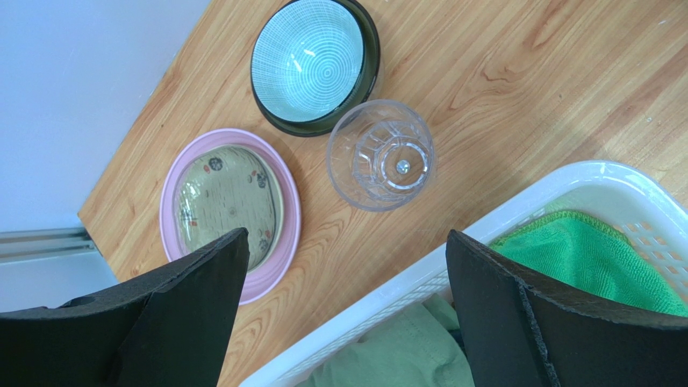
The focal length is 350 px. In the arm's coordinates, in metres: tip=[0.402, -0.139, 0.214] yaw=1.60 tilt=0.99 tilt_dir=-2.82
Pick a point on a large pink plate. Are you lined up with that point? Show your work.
Large pink plate: at (218, 139)
Spot straight below the gripper: (434, 228)
Error right in the image ≈ -0.239 m
Error up in the image ≈ 0.098 m
Image right, in the arm's axes = (cos(yaw), sin(yaw)) = (cos(1.60), sin(1.60)) = (-0.029, 1.000)
Image up, in the arm's axes = (-sin(yaw), cos(yaw)) = (-1.000, -0.029)
Move = error right · image right + error up · image up = -0.239 · (-0.029, 1.000) + 0.098 · (-1.000, -0.029) = (-0.091, -0.242) m
Target = tip + move = (0.402, -0.139) + (-0.091, -0.242) = (0.311, -0.381) m
Length of the move = √((-0.091)² + (-0.242)²) = 0.259 m
Lined up (within 0.02 m)? 0.259 ≥ 0.02, so no
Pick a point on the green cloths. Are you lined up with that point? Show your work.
Green cloths: at (597, 258)
Spot straight below the gripper: (434, 228)
Error right in the image ≈ 0.121 m
Error up in the image ≈ -0.016 m
Image right, in the arm's axes = (cos(yaw), sin(yaw)) = (cos(1.60), sin(1.60)) = (-0.029, 1.000)
Image up, in the arm's axes = (-sin(yaw), cos(yaw)) = (-1.000, -0.029)
Move = error right · image right + error up · image up = 0.121 · (-0.029, 1.000) + (-0.016) · (-1.000, -0.029) = (0.012, 0.121) m
Target = tip + move = (0.402, -0.139) + (0.012, 0.121) = (0.414, -0.018) m
Length of the move = √(0.012² + 0.121²) = 0.122 m
Lined up (within 0.02 m)? 0.122 ≥ 0.02, so no
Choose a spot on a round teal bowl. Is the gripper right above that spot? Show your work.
Round teal bowl: at (307, 61)
Spot straight below the gripper: (434, 228)
Error right in the image ≈ -0.118 m
Error up in the image ≈ 0.168 m
Image right, in the arm's axes = (cos(yaw), sin(yaw)) = (cos(1.60), sin(1.60)) = (-0.029, 1.000)
Image up, in the arm's axes = (-sin(yaw), cos(yaw)) = (-1.000, -0.029)
Move = error right · image right + error up · image up = -0.118 · (-0.029, 1.000) + 0.168 · (-1.000, -0.029) = (-0.165, -0.123) m
Target = tip + move = (0.402, -0.139) + (-0.165, -0.123) = (0.237, -0.262) m
Length of the move = √((-0.165)² + (-0.123)²) = 0.206 m
Lined up (within 0.02 m)? 0.206 ≥ 0.02, so no
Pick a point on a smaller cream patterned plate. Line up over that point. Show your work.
Smaller cream patterned plate: at (226, 205)
Spot straight below the gripper: (434, 228)
Error right in the image ≈ -0.238 m
Error up in the image ≈ 0.022 m
Image right, in the arm's axes = (cos(yaw), sin(yaw)) = (cos(1.60), sin(1.60)) = (-0.029, 1.000)
Image up, in the arm's axes = (-sin(yaw), cos(yaw)) = (-1.000, -0.029)
Move = error right · image right + error up · image up = -0.238 · (-0.029, 1.000) + 0.022 · (-1.000, -0.029) = (-0.015, -0.239) m
Target = tip + move = (0.402, -0.139) + (-0.015, -0.239) = (0.387, -0.378) m
Length of the move = √((-0.015)² + (-0.239)²) = 0.239 m
Lined up to begin with (within 0.02 m)? 0.239 ≥ 0.02, so no
